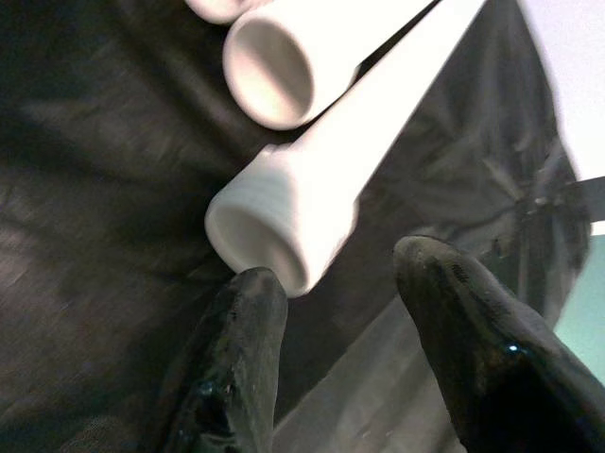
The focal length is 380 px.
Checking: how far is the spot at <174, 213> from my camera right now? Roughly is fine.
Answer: Around 0.14m.
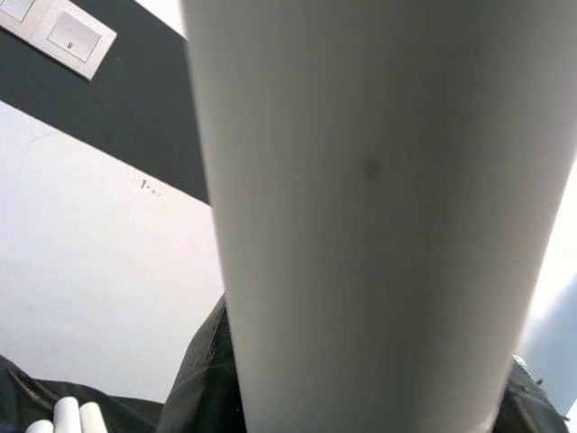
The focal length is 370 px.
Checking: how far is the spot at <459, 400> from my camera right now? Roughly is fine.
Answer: Around 0.06m.
